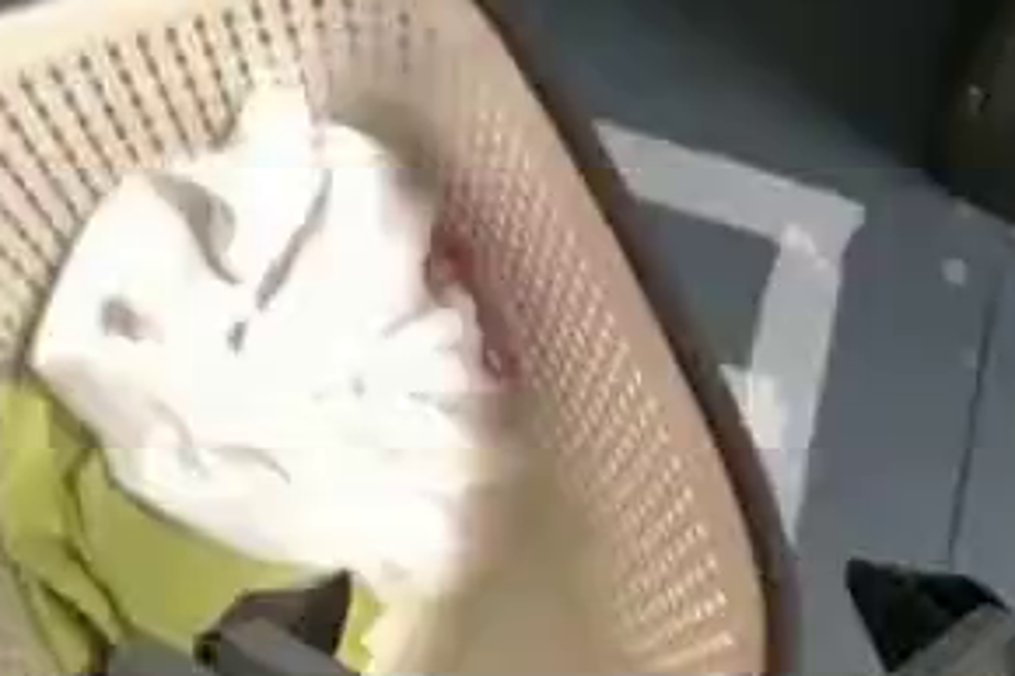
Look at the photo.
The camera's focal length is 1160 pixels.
**Checking: how far is the green cloth at column 124, row 576 from the white cloth at column 264, row 362 in m?**
0.104 m.

**Tell me if the white cloth at column 264, row 362 is wider than 0.1 m. Yes or no?**
Yes.

